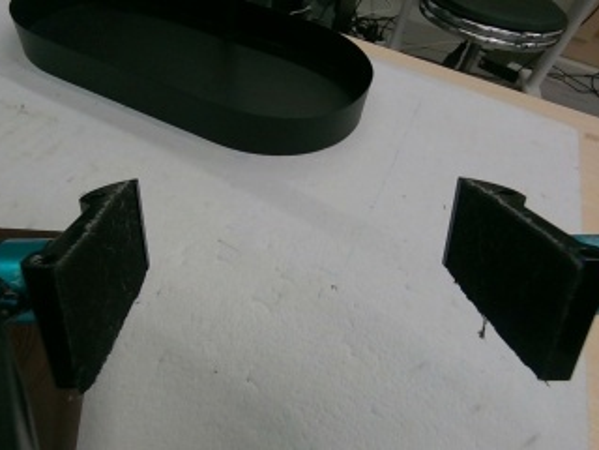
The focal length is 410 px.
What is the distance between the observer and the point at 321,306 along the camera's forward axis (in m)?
0.199

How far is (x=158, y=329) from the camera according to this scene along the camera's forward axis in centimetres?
17.6

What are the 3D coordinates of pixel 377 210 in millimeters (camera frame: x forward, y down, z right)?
(250, -8, 46)

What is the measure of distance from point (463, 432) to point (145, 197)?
19.2 cm

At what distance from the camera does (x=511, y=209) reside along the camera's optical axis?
0.305ft

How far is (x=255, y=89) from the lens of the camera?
0.319 m

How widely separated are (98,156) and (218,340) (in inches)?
5.62

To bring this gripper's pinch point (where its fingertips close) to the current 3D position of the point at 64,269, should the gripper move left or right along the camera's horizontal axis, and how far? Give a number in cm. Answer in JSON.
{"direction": "left", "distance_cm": 3.9}

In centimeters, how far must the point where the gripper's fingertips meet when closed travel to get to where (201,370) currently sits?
8.8

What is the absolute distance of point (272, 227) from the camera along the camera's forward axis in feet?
0.745

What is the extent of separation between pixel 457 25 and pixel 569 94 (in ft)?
4.214

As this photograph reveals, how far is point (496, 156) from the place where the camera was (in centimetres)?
30.9

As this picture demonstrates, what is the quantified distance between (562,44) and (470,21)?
907 mm

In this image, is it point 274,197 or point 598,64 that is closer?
point 274,197

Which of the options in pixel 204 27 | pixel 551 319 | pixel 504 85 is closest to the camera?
pixel 551 319

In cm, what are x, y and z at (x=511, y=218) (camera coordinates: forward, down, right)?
(9.2, -0.1, 4.6)

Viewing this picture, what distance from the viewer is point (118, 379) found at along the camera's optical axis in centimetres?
15.9

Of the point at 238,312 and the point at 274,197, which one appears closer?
the point at 238,312

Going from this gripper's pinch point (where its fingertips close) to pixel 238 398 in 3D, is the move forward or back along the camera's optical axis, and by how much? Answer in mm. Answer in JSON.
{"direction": "forward", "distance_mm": 51}

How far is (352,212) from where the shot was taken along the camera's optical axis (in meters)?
0.246

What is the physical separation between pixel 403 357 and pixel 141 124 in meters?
0.216

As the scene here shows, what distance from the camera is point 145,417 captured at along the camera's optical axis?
0.499 feet

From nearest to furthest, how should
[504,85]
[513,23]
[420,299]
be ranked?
[420,299] → [513,23] → [504,85]

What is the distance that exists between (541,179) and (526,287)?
0.251 metres

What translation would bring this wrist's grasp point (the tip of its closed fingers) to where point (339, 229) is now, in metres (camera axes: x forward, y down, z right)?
(0.122, -0.004, 0.024)

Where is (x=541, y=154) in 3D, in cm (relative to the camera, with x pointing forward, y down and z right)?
(32.2, -5.3, 18.1)

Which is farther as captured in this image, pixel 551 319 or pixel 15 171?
pixel 15 171
